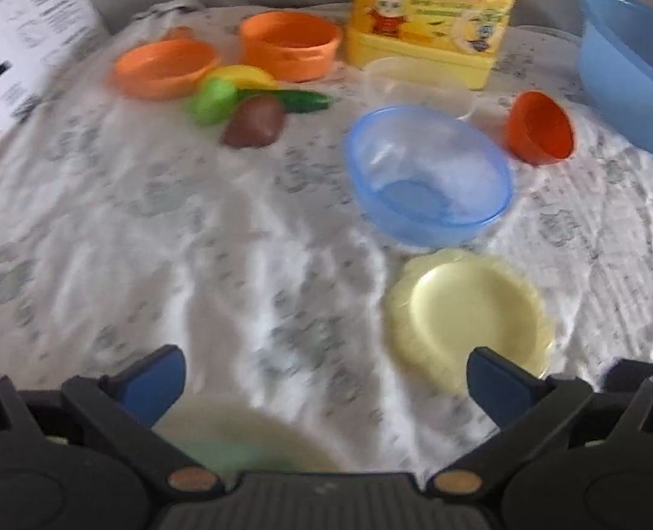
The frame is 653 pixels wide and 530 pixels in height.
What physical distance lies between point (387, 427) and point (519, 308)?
4.36 inches

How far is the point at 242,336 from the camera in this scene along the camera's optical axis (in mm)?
225

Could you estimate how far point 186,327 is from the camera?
0.741 ft

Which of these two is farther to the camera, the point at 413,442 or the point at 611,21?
the point at 611,21

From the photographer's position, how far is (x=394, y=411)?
0.679ft

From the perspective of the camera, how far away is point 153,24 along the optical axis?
428 millimetres

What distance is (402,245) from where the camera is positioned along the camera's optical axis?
272mm

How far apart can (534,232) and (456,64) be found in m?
0.192

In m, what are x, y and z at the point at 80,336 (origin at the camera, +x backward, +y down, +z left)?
(-0.216, 0.040, 0.132)

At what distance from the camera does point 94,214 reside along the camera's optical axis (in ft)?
0.879

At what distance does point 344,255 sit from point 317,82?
0.197m

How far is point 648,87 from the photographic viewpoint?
1.086 ft

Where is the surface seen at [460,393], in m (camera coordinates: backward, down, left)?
(-0.215, 0.066, -0.067)

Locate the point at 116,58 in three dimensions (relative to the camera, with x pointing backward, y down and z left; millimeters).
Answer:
(-378, -202, 209)

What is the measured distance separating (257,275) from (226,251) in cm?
2.6

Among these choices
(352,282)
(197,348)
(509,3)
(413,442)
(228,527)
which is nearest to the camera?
(228,527)

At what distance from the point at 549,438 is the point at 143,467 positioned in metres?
0.072

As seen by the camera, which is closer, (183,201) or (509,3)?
(183,201)

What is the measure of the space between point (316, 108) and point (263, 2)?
0.833 feet

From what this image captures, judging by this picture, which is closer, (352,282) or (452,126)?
(352,282)

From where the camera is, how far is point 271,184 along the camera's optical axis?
0.966 feet

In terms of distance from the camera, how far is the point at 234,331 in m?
0.227

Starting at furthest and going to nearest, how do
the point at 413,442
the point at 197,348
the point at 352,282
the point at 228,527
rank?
the point at 352,282, the point at 197,348, the point at 413,442, the point at 228,527
